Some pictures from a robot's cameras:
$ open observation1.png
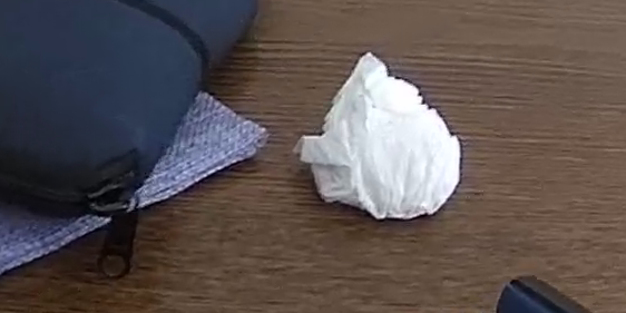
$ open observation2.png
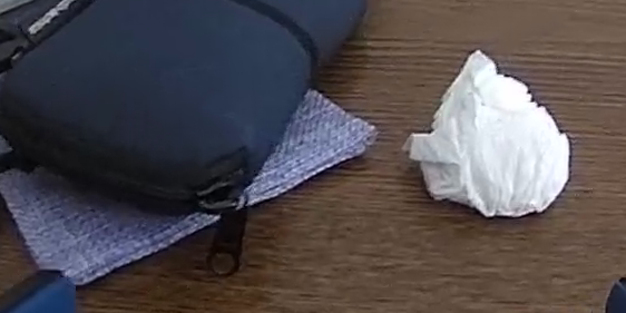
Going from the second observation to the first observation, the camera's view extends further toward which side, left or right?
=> right
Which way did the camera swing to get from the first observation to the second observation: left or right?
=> left
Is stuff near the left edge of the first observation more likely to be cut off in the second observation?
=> no
